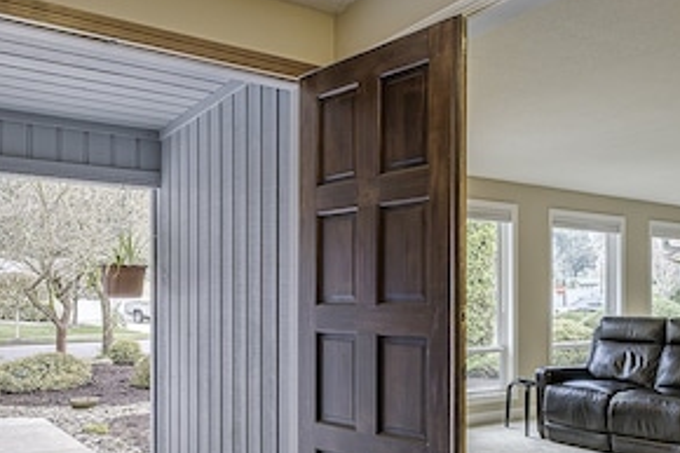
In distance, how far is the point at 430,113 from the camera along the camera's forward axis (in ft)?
7.63

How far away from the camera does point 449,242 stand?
2212mm

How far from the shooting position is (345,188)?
2.62 m

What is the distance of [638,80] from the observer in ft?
13.7

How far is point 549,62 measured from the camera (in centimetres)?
389

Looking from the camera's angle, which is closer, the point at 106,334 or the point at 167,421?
the point at 167,421

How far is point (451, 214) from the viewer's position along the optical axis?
2.22m

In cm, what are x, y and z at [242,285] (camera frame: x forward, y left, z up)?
(380, 55, -34)

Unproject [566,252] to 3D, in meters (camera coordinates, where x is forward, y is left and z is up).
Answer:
(8.02, -2.60, -0.34)

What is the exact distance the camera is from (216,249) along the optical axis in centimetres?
416

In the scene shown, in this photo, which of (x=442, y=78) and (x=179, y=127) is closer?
(x=442, y=78)

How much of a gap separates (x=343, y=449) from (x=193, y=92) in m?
2.39

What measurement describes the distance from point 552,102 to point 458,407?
2.95 m

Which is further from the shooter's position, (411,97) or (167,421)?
(167,421)

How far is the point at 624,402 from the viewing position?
541cm

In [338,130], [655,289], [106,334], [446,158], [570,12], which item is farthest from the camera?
[106,334]

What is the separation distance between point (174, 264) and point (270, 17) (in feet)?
7.88

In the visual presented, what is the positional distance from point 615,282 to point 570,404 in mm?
2916

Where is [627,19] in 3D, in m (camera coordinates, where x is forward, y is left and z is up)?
(3.31, -1.30, 0.91)

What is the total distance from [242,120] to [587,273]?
18.6ft

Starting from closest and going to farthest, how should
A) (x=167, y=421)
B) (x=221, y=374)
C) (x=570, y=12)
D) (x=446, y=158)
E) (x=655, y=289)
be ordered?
(x=446, y=158) → (x=570, y=12) → (x=221, y=374) → (x=167, y=421) → (x=655, y=289)

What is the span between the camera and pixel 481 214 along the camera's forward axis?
7.21 metres

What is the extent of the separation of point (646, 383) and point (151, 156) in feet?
14.6
